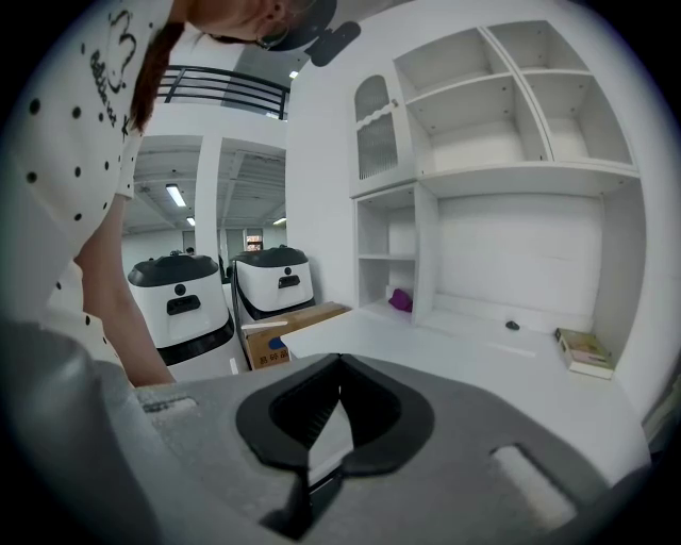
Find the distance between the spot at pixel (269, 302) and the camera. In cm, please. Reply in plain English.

The z-distance from the camera to the spot at pixel (269, 302) is 98.3 cm.

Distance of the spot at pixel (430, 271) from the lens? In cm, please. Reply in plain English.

The distance between the camera and the spot at pixel (430, 271) comes out to 56.8 cm.

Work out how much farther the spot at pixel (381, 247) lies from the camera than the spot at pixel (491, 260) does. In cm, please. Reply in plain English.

The extra depth of the spot at pixel (381, 247) over the spot at pixel (491, 260) is 30.2 cm.

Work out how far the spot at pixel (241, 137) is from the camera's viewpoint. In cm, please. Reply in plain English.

The spot at pixel (241, 137) sits 133.2 cm from the camera.

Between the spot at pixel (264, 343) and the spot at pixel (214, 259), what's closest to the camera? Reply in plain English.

Out of the spot at pixel (264, 343) and the spot at pixel (214, 259), closest to the camera is the spot at pixel (264, 343).

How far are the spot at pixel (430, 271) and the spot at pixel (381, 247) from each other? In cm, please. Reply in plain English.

Measured in 3D, the distance from the spot at pixel (430, 271) to the spot at pixel (381, 247) is 28.9 cm.

